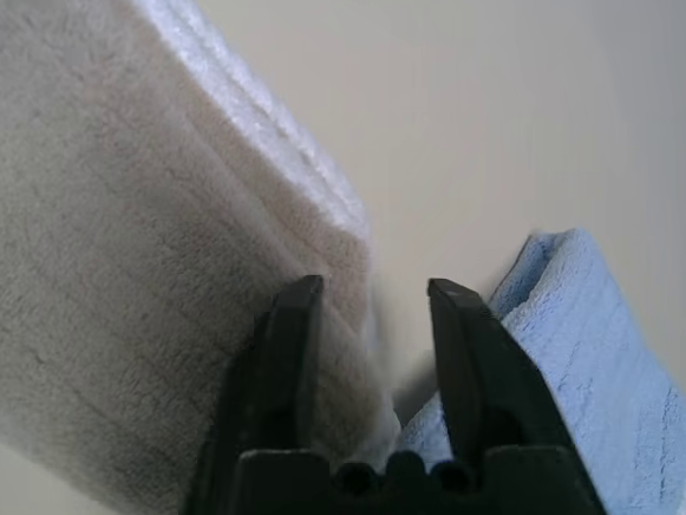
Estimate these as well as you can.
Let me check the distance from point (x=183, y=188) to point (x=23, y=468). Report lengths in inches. Approximately 3.0 inches
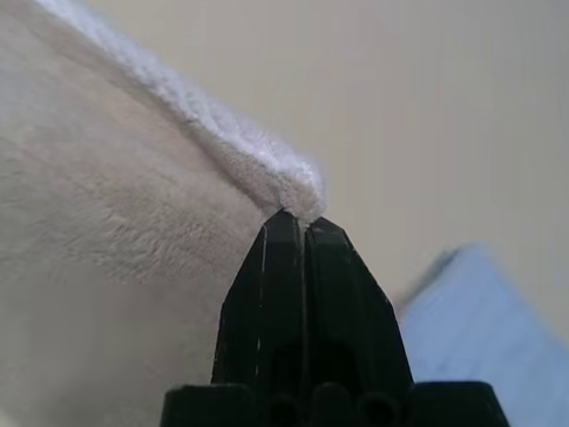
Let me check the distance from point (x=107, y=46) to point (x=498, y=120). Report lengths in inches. Approximately 11.2 inches
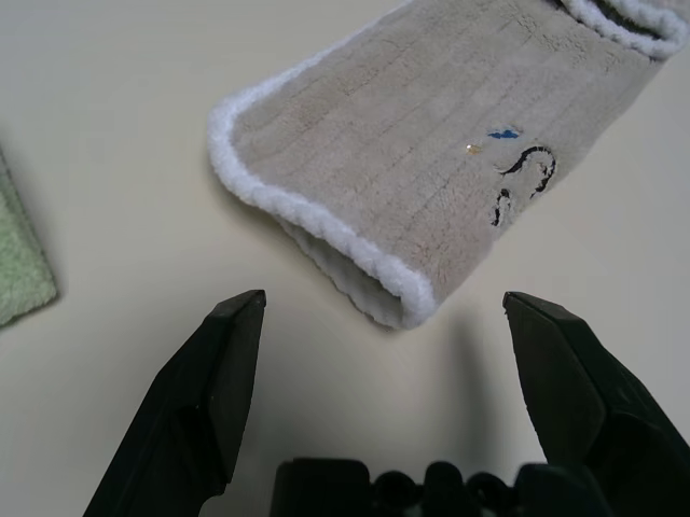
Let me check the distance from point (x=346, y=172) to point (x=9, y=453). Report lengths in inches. Approximately 5.3 inches
